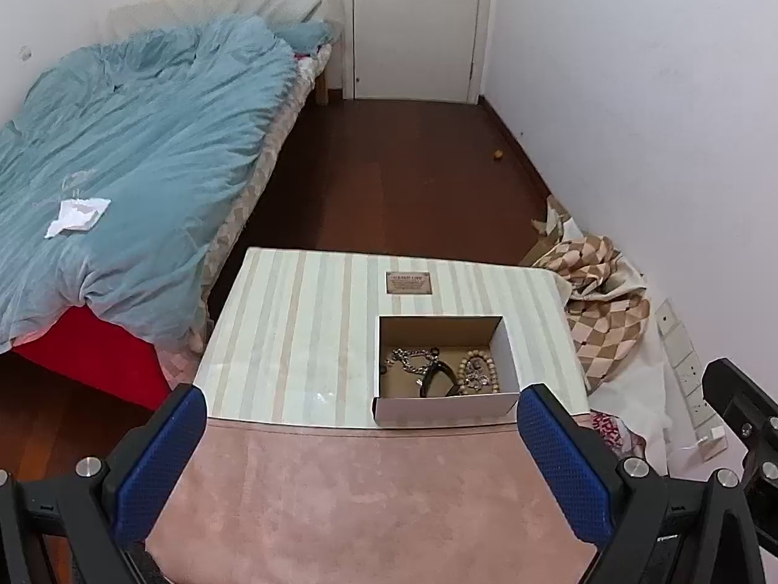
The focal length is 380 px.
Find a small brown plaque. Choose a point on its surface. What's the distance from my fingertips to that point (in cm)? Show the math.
Where the fingertips would meet: at (358, 374), depth ≈ 13.1 cm
Small brown plaque: at (399, 281), depth ≈ 63.5 cm
Forward = object depth − fingertip depth = 63.5 − 13.1 = 50.4 cm
Right of the fingertips ≈ 6.8 cm
Down from the fingertips ≈ -2.4 cm
Distance = √(forward² + right² + down²) = √(50.4² + 6.8² + (-2.4)²) = 50.9 cm
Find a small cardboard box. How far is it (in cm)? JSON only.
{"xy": [399, 407], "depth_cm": 43.0}
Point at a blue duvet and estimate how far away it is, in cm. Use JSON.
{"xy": [155, 122], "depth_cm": 85.2}
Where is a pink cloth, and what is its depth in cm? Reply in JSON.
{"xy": [437, 538], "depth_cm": 35.4}
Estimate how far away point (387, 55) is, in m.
2.181
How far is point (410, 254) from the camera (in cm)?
133.7
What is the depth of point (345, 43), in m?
2.124
